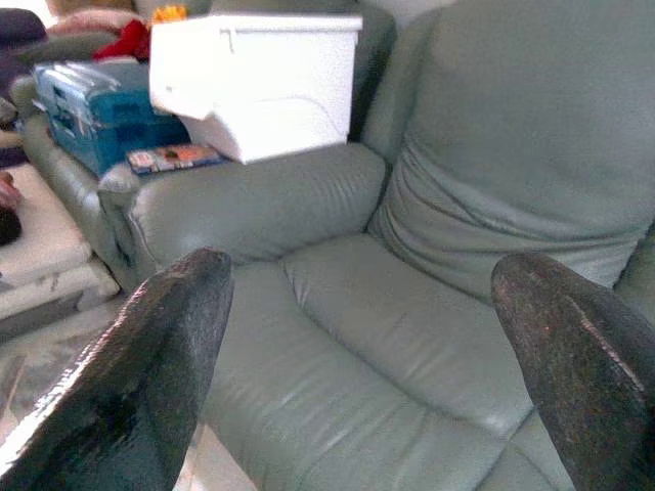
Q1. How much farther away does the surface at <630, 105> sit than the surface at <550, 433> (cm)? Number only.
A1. 57.4

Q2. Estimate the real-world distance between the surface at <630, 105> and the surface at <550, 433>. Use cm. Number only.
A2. 76.1

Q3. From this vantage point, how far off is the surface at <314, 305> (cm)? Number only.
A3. 78.4

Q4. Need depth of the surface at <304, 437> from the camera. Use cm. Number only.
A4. 55.6

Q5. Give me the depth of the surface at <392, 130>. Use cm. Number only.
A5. 103.0

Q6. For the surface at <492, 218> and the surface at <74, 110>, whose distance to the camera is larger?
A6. surface at <74, 110>

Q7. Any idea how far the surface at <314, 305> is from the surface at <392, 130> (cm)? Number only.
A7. 50.0

